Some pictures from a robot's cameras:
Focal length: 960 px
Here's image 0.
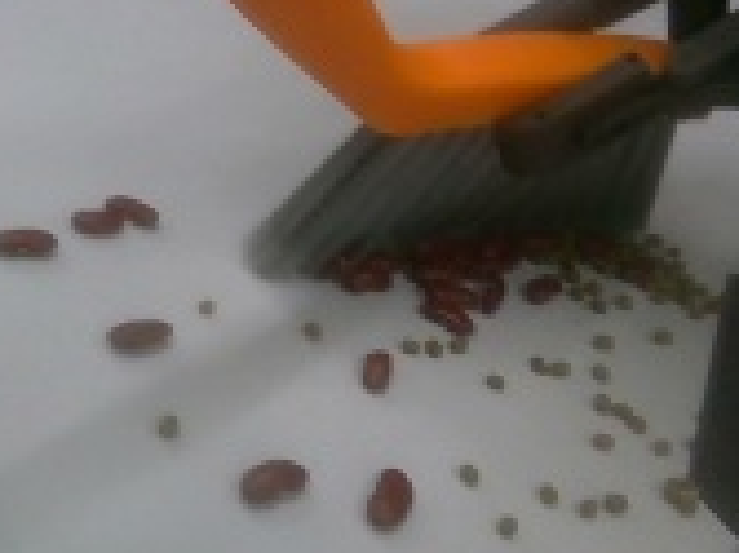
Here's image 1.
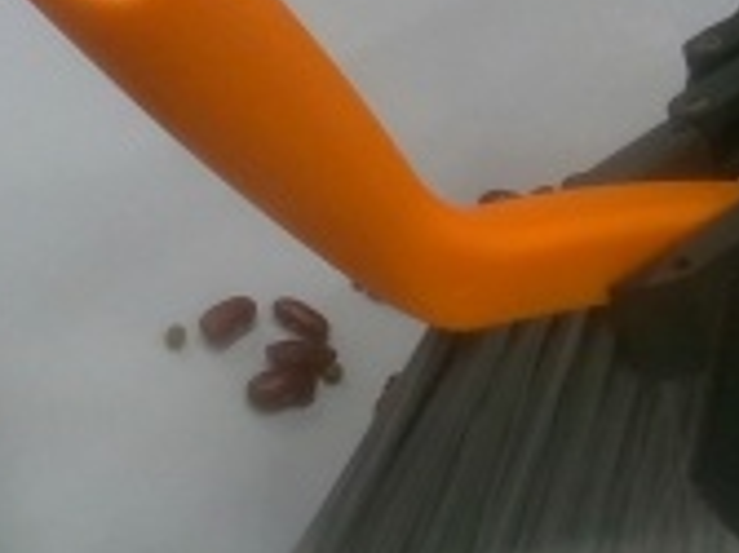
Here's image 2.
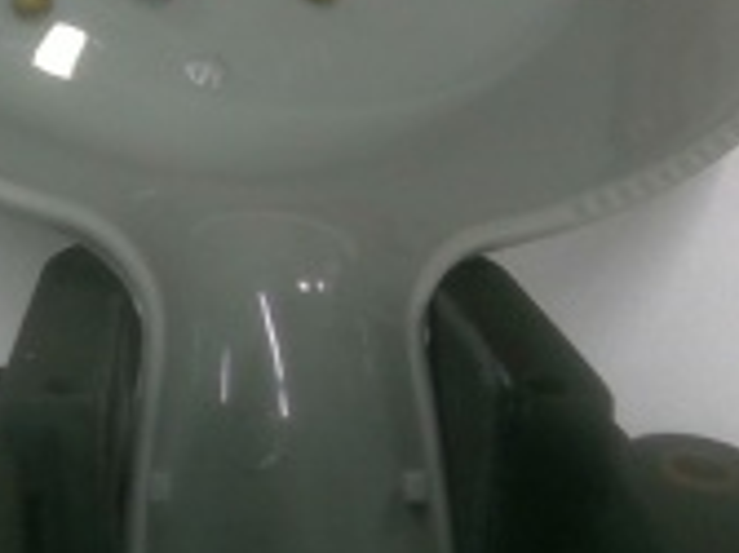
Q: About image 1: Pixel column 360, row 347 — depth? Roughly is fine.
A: 239 millimetres
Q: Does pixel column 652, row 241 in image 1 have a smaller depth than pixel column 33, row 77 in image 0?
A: Yes
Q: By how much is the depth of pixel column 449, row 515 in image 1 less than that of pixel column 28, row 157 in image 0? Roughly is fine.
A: 90 millimetres
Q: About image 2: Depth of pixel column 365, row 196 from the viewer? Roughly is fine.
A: 108 millimetres
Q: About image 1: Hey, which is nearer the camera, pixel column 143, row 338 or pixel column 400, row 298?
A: Pixel column 400, row 298
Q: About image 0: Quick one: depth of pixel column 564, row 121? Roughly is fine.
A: 256 millimetres
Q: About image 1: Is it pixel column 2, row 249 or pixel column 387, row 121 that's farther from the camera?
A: Pixel column 387, row 121
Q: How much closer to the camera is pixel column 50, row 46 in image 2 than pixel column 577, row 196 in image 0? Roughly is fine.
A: 222 millimetres
